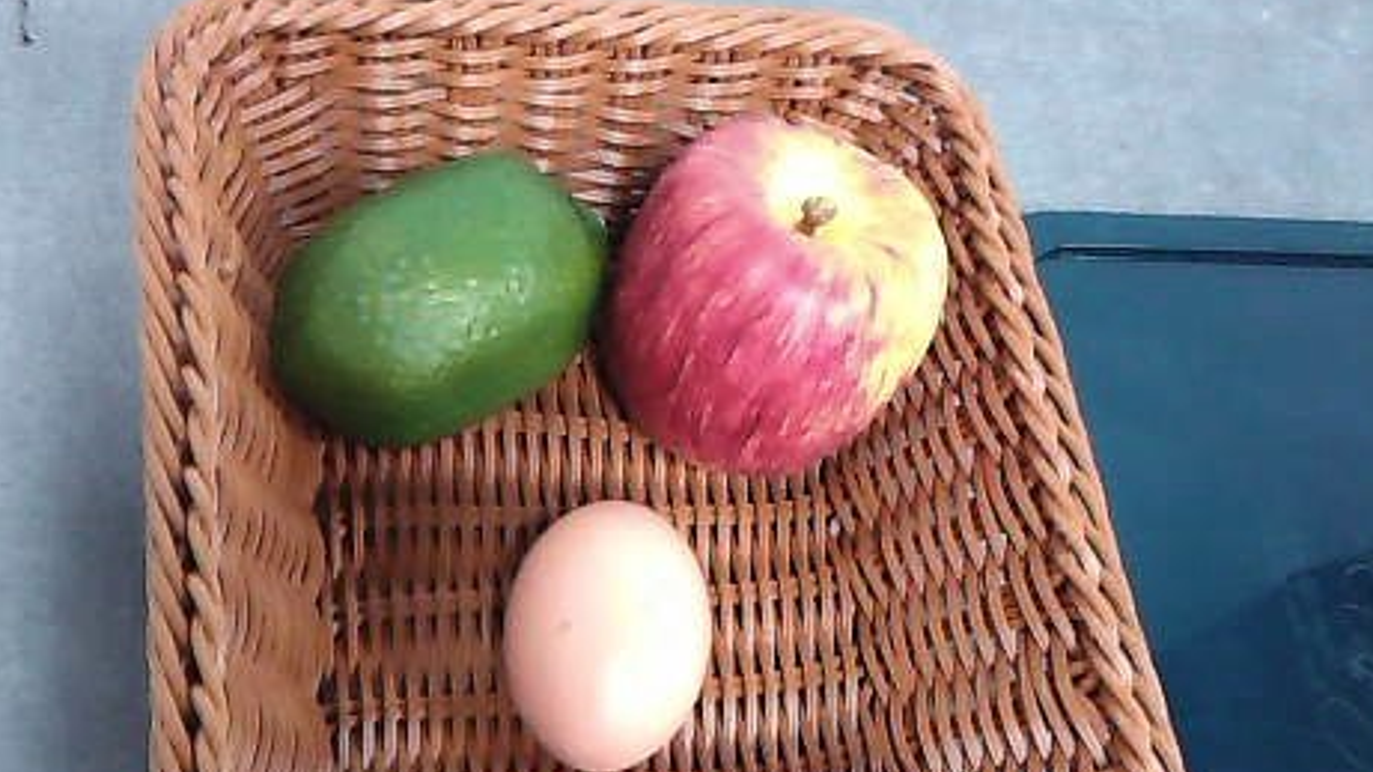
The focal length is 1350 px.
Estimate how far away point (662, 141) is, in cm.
33.7
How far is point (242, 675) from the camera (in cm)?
25.0
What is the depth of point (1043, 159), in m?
0.413
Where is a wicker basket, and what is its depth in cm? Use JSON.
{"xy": [933, 651], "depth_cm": 30.9}
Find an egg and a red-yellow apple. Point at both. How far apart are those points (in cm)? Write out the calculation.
Egg: pixel (609, 606), depth ≈ 27.5 cm
Red-yellow apple: pixel (787, 263), depth ≈ 27.5 cm
Difference in the image plane ≈ 7.9 cm
Depth difference = 27.5 - 27.5 = 0.0 cm
Total distance = sqrt(difference in the image plane^2 + depth difference^2) = sqrt(7.9^2 + 0.0^2) = 7.9 cm
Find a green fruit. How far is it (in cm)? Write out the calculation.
Location: (442, 296)
Edge pixels: (280, 380), (599, 220)
Size in the image = sqrt((599 - 280)^2 + (380 - 220)^2) = 357 px
True size ≈ 7.9 cm
Depth = focal length * true size / size in the image = 1350 * 7.9 / 357 = 29.9 cm
